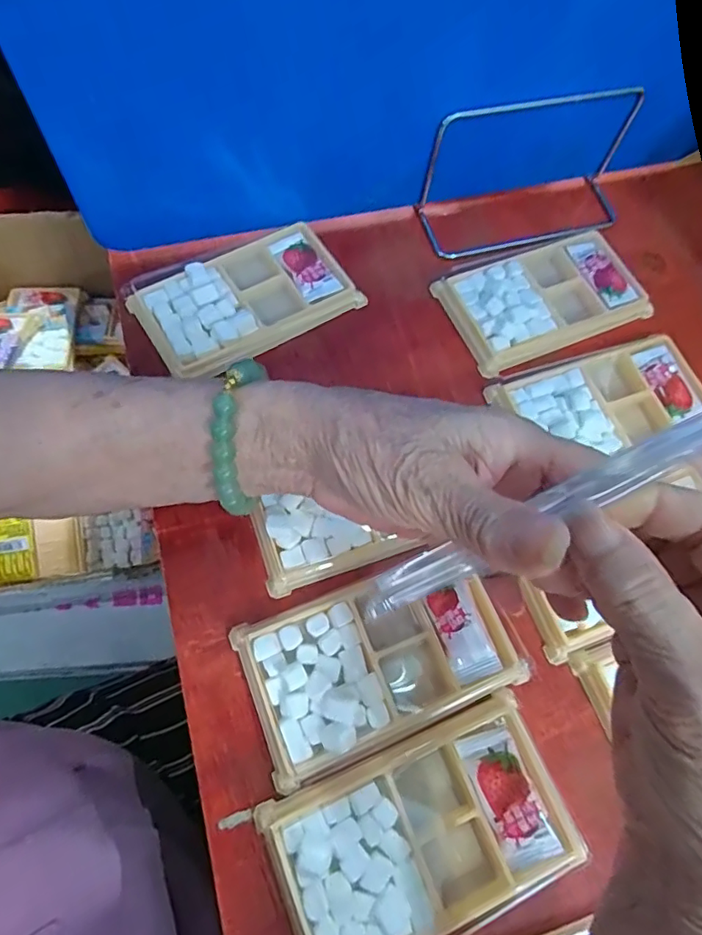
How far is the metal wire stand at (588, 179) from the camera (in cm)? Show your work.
Opposite edges: (436, 255), (643, 89)
Physical size ≈ 18.5 cm
Apparent size = √((643 − 436)² + (255 − 89)²) = 265 px
Focal length ≈ 540 px
Depth = focal length × physical size / apparent size = 540 × 18.5 / 265 = 37.7 cm
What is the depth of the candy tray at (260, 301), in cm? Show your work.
Opposite edges: (150, 340), (332, 254)
Physical size ≈ 13.2 cm
Apparent size = √((332 − 150)² + (340 − 254)²) = 201 px
Depth = focal length × physical size / apparent size = 540 × 13.2 / 201 = 35.5 cm
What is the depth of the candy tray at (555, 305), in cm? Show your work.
Opposite edges: (458, 331), (626, 267)
Physical size ≈ 12.4 cm
Apparent size = √((626 − 458)² + (331 − 267)²) = 180 px
Depth = focal length × physical size / apparent size = 540 × 12.4 / 180 = 37.2 cm
